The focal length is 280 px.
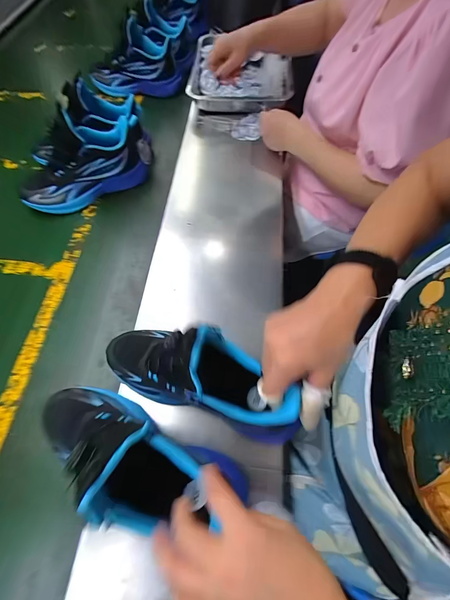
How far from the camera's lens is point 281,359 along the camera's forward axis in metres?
0.256

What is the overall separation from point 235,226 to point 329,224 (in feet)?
0.732

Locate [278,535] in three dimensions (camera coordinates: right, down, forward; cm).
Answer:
(3.9, 17.1, 20.6)

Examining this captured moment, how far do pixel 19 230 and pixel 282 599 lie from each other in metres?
0.789

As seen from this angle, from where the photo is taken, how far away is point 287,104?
66.2cm

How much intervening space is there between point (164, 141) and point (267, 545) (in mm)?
758

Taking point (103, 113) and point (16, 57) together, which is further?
point (16, 57)

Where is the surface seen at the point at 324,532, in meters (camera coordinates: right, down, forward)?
(0.120, 0.281, 0.343)

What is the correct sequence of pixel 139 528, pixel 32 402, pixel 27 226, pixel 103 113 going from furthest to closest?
pixel 27 226, pixel 103 113, pixel 32 402, pixel 139 528

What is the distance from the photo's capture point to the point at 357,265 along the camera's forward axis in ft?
0.880

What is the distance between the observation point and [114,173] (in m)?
0.578

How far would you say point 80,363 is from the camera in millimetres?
450

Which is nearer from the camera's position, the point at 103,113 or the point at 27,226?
the point at 103,113

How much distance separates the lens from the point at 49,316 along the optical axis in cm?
49.4

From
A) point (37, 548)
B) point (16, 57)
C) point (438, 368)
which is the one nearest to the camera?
point (438, 368)

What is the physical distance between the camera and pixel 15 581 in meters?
0.332

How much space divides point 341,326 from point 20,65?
5.831 ft

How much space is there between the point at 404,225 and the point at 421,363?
0.173m

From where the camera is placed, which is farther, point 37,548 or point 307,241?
point 307,241

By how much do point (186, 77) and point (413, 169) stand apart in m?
0.721

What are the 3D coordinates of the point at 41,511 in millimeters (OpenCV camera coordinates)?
(-230, 265, 356)

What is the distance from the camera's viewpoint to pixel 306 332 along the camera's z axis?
255 millimetres

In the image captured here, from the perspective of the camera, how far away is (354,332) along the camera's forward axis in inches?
9.95
